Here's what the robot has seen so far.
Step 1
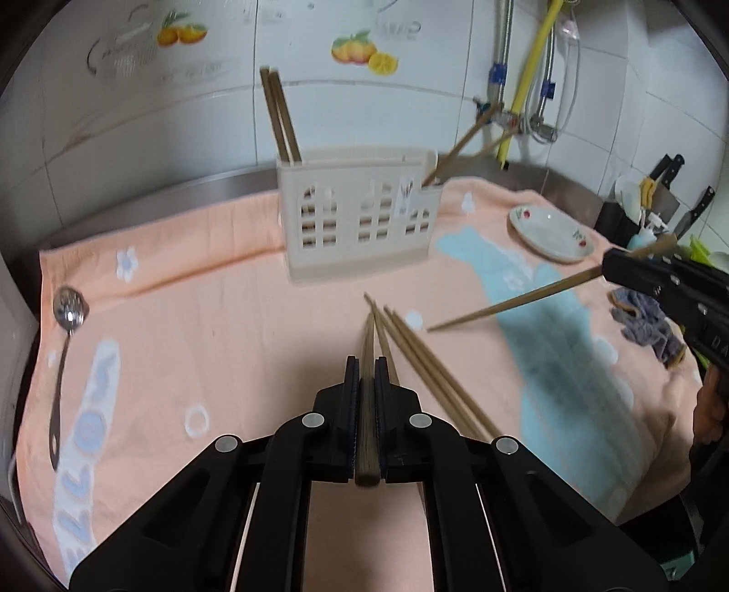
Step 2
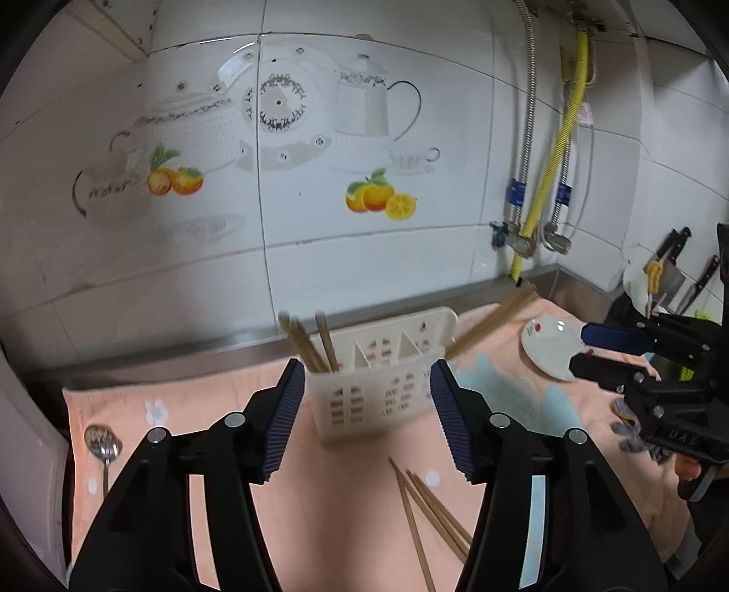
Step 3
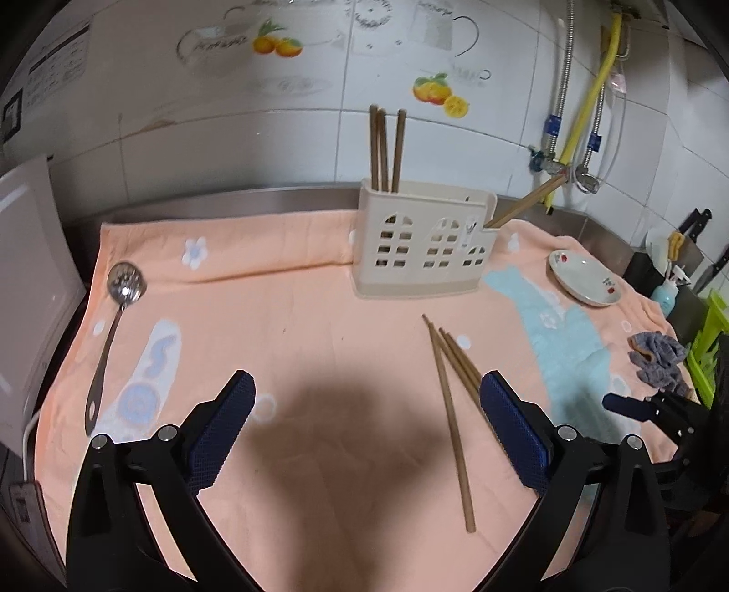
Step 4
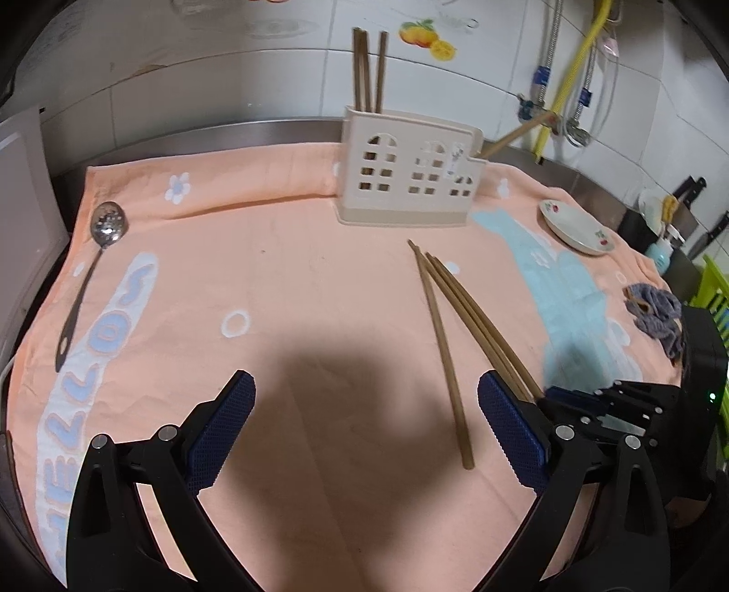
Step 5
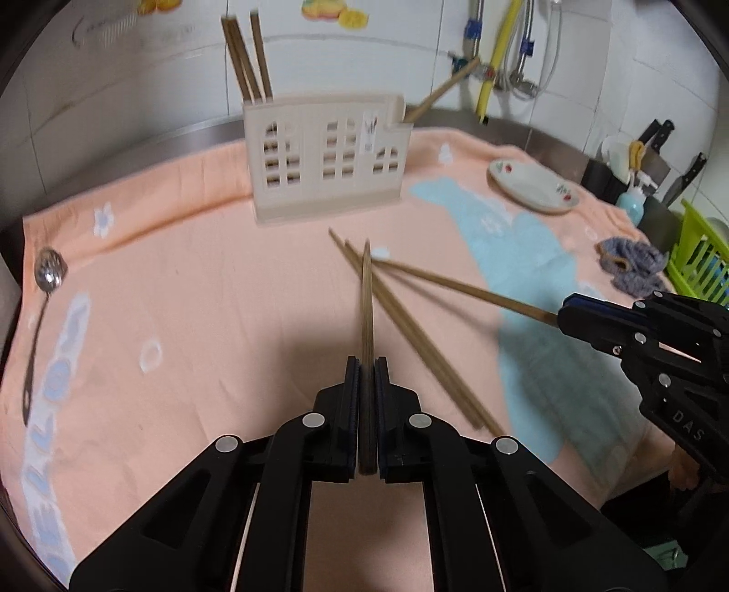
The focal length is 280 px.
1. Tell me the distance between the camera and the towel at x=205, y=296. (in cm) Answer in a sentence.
From where the picture was taken, the towel at x=205, y=296 is about 22.1cm away.
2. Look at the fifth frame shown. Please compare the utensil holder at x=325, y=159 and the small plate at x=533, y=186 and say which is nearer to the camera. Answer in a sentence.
Looking at the utensil holder at x=325, y=159 and the small plate at x=533, y=186, the camera sits closer to the utensil holder.
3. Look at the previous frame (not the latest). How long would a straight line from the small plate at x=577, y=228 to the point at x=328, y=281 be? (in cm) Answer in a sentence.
The actual distance between the small plate at x=577, y=228 and the point at x=328, y=281 is close to 54.7cm.
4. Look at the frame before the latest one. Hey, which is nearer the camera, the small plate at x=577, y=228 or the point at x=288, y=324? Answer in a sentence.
Of the small plate at x=577, y=228 and the point at x=288, y=324, the shallower in depth is the point at x=288, y=324.
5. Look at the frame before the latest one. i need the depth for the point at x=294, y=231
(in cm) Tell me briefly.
The depth at the point at x=294, y=231 is 31.8cm.
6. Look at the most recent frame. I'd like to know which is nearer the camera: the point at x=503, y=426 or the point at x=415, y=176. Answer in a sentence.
Of the point at x=503, y=426 and the point at x=415, y=176, the one in front from the camera's view is the point at x=503, y=426.
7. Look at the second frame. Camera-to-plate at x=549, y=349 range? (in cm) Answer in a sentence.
The distance between the camera and the plate at x=549, y=349 comes out to 47.5cm.
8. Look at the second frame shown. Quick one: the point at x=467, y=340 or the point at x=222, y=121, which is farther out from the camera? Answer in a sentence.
Of the point at x=222, y=121 and the point at x=467, y=340, the one sitting further away is the point at x=467, y=340.
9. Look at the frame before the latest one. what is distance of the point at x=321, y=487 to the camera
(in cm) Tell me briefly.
The point at x=321, y=487 lies at roughly 13.5cm from the camera.
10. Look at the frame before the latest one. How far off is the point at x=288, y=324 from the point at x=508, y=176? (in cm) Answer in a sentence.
As the crow flies, the point at x=508, y=176 to the point at x=288, y=324 is 49.3cm.
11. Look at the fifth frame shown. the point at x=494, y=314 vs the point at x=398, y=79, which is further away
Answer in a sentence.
Between the point at x=494, y=314 and the point at x=398, y=79, the more distant from the lens is the point at x=398, y=79.
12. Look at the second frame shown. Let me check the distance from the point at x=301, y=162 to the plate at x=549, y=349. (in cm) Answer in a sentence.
A string stretched from the point at x=301, y=162 to the plate at x=549, y=349 would measure 54.5cm.
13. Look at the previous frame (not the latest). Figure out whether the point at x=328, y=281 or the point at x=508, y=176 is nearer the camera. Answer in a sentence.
The point at x=508, y=176 and the point at x=328, y=281 differ in depth, and the closer of them is the point at x=328, y=281.
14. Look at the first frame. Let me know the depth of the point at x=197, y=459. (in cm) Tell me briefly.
Measured from the camera, the point at x=197, y=459 is 5.6cm away.
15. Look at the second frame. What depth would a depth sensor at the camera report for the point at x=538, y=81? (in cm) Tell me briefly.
The point at x=538, y=81 appears at a camera distance of 32.3cm.
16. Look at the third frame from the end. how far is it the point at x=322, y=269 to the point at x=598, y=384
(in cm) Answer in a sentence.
Between the point at x=322, y=269 and the point at x=598, y=384, the distance is 43.2cm.
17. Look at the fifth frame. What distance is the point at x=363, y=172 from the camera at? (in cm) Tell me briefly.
The depth of the point at x=363, y=172 is 30.3cm.
